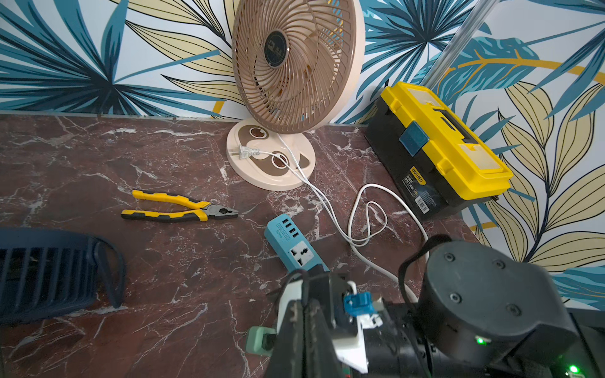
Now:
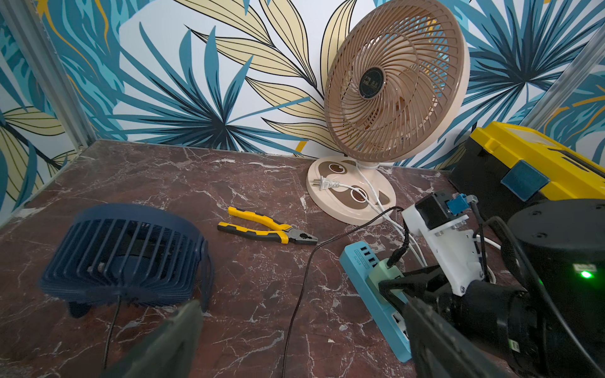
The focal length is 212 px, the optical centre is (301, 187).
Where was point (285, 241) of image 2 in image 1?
[203, 219]
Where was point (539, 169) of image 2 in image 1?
[424, 129]
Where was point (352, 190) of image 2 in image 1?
[272, 156]
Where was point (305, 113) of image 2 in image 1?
[216, 69]
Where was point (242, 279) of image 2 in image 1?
[159, 265]
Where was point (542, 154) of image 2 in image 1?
[427, 115]
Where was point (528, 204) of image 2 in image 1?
[414, 160]
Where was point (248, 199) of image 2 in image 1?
[157, 177]
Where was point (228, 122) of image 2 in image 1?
[116, 80]
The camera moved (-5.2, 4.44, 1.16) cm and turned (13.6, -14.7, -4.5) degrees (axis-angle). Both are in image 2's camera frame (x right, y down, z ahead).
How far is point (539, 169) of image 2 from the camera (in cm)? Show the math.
In image 1: (424, 129)
Lens distortion: small
Without the rotation = (424, 129) rotated by (-13.6, 14.7, 4.5) degrees = (508, 188)
Parallax in x = 508 - 539 = -31 px
Pixels from centre = 508 - 301 = 207 px
Depth = (focal length · move right - pixels from centre · move ahead) / parallax = (212 · (-5.2) - 207 · 1.16) / (-31) = (-1102.4 - 240.12) / (-31) = -1342.52 / (-31) = 43.3 cm
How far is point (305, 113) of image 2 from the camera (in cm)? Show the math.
In image 1: (216, 69)
Lens distortion: small, but non-square pixels can throw off triangulation
Depth by eye ≈ 54.9 cm
